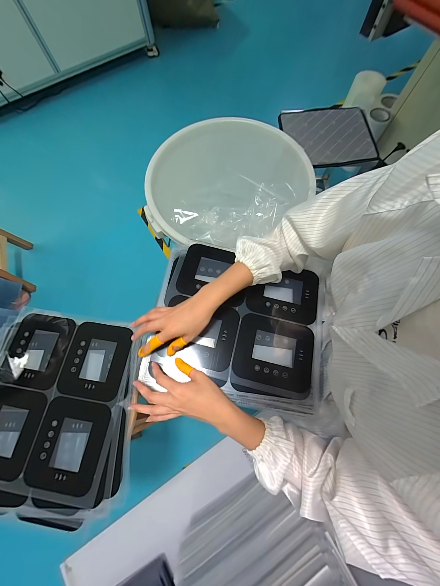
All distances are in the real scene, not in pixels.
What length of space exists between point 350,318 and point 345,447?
18.0cm

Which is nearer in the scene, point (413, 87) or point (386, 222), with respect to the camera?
point (386, 222)

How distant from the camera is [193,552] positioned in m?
0.70

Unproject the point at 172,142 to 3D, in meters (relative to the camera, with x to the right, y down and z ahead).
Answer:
(-0.152, -0.482, 0.733)

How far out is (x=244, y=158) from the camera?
2.556 ft

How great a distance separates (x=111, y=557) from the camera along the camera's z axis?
0.93m

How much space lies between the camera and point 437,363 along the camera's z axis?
18.7 cm

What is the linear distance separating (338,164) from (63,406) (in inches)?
41.88

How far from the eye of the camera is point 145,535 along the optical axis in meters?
1.02

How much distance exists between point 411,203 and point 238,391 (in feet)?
1.19

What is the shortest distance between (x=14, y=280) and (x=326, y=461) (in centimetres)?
140.6

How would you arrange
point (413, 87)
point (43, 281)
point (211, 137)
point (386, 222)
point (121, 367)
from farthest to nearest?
1. point (43, 281)
2. point (413, 87)
3. point (211, 137)
4. point (121, 367)
5. point (386, 222)

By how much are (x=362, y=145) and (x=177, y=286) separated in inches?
34.01

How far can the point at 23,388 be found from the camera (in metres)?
0.46

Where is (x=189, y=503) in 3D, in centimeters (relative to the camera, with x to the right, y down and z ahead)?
(-15.0, 105.8, 115.2)

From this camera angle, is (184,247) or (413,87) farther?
(413,87)

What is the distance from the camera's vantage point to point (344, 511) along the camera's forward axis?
26.2 centimetres

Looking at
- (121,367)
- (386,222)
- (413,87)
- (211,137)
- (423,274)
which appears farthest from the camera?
(413,87)

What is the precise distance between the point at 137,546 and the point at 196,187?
153.8 centimetres

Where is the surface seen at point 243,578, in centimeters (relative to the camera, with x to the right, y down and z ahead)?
(5.4, 63.9, 51.3)

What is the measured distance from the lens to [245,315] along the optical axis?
1.533ft

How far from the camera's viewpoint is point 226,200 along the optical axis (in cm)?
103.4

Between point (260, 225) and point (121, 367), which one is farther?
point (260, 225)
